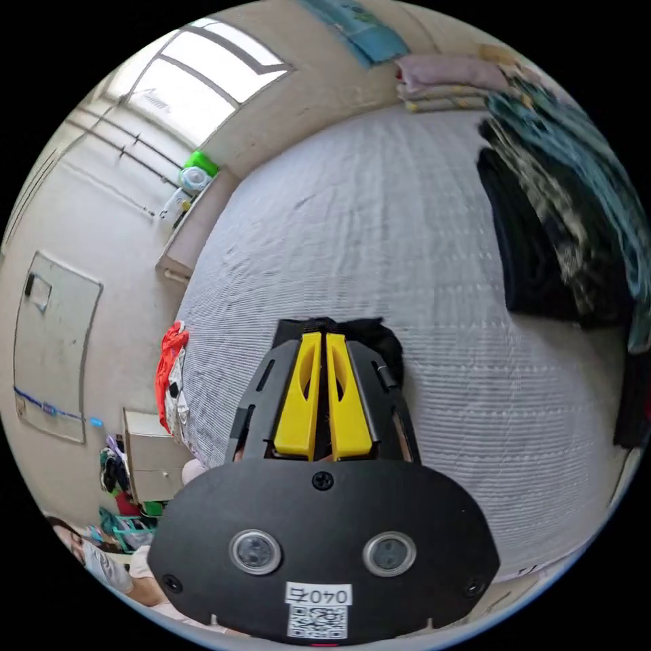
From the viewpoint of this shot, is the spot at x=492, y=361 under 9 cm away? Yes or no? No.
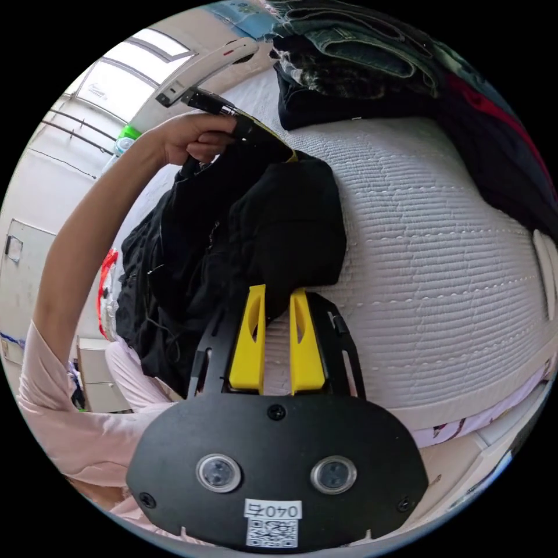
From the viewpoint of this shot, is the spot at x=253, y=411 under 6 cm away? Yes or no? Yes.
